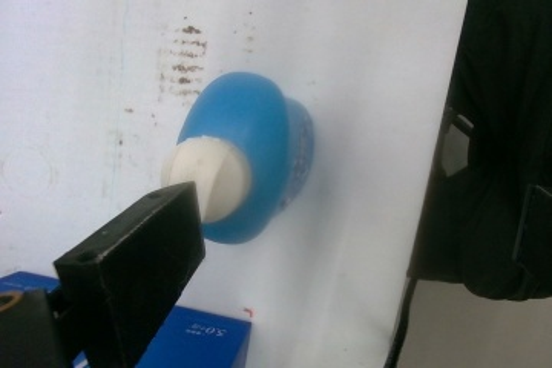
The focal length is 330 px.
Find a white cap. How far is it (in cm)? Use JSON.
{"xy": [209, 178], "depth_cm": 11.9}
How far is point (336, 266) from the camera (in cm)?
32.5
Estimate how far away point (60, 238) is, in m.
0.332
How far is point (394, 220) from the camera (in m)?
0.317
